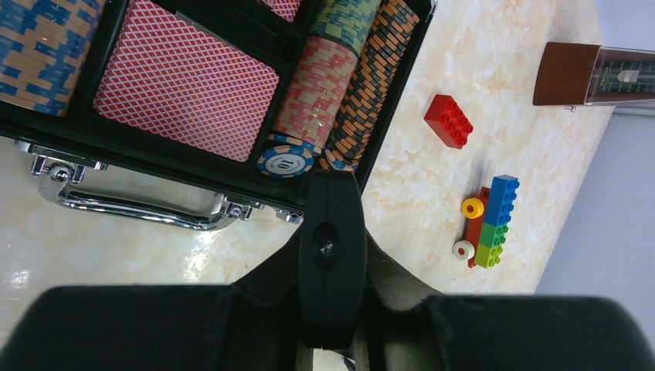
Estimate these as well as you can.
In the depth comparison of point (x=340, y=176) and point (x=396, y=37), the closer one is point (x=340, y=176).
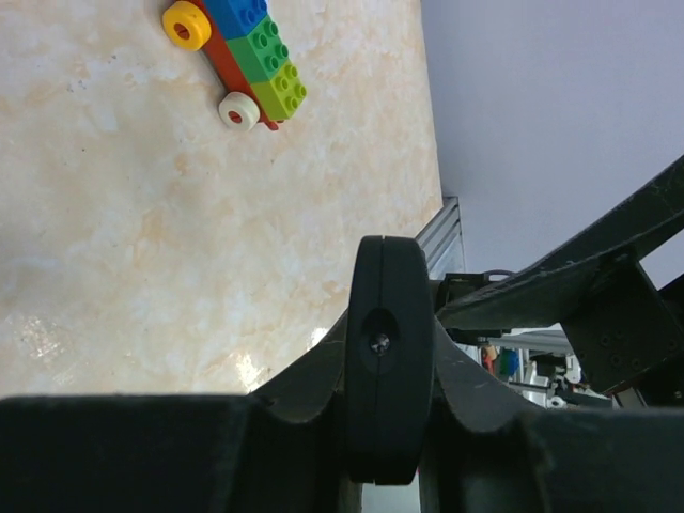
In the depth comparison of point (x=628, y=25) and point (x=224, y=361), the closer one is point (x=224, y=361).
